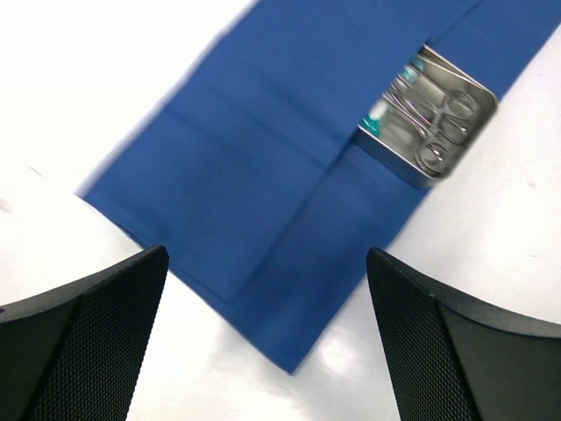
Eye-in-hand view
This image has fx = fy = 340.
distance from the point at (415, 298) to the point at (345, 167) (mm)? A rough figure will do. 196 mm
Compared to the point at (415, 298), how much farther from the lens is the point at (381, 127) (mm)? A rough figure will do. 178 mm
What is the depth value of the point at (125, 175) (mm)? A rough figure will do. 281 mm
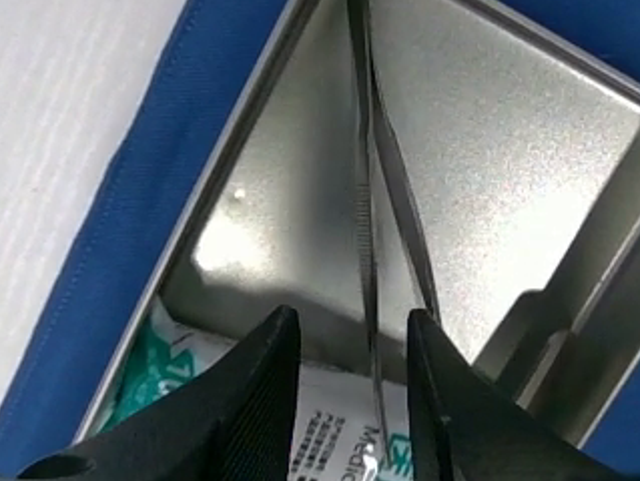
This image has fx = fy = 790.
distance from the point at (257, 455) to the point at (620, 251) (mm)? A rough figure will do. 100 mm
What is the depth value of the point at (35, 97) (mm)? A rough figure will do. 167 mm
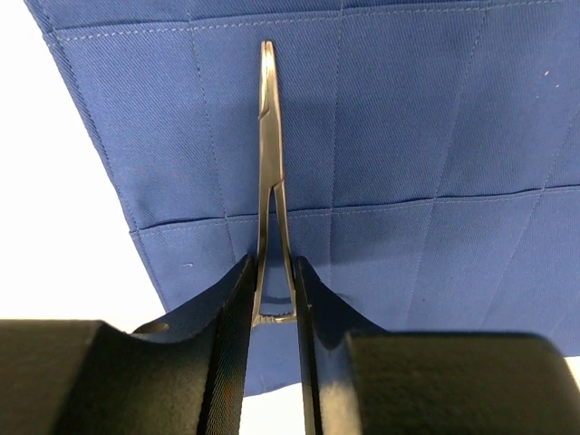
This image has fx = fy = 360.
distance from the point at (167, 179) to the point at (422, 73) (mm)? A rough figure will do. 90 mm
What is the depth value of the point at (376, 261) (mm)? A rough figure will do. 154 mm
